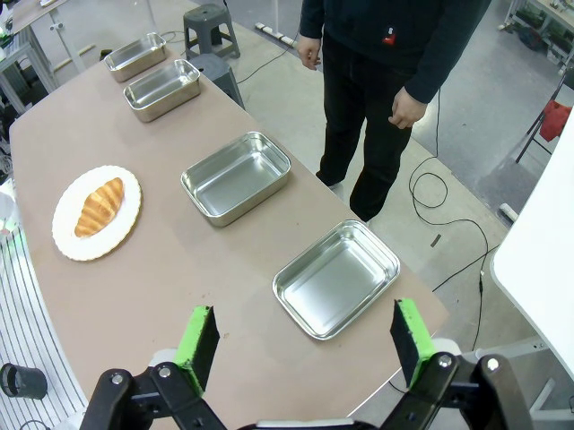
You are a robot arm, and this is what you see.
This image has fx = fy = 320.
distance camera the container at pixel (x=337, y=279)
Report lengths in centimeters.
53.5 cm
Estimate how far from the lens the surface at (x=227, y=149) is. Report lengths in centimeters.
61.2 cm
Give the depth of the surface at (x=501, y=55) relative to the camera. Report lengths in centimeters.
240.8 cm
